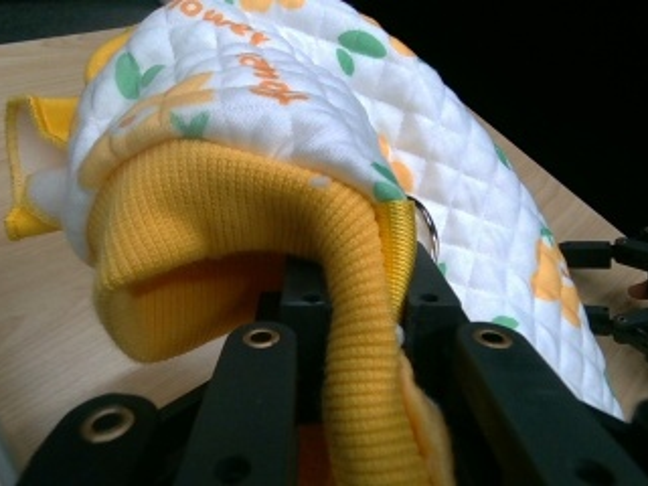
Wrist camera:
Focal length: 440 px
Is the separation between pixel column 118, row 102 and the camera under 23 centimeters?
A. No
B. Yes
B.
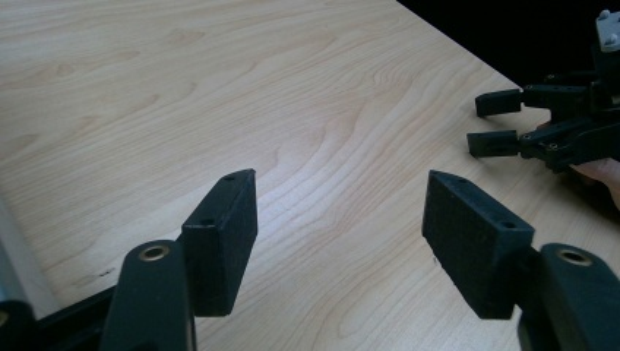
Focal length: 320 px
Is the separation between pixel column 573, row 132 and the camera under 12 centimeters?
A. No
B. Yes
A.
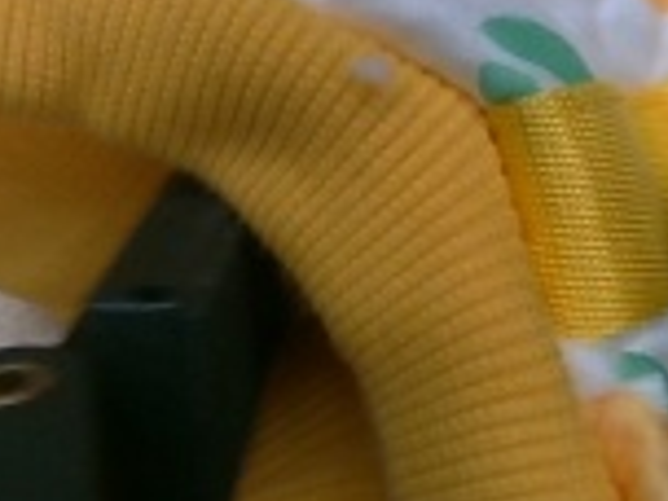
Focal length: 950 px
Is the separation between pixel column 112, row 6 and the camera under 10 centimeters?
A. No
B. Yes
B.
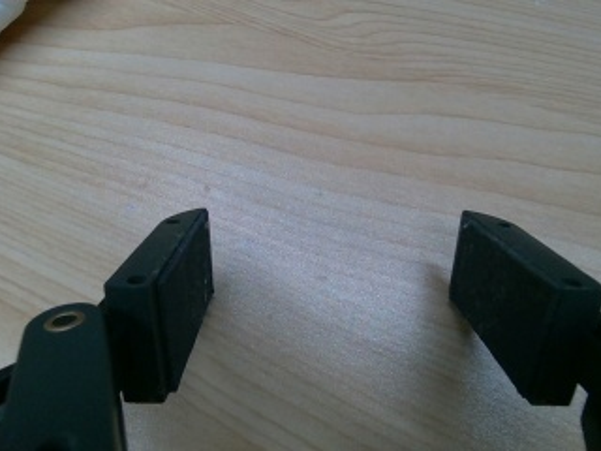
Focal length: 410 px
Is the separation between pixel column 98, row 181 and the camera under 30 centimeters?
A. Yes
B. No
A.
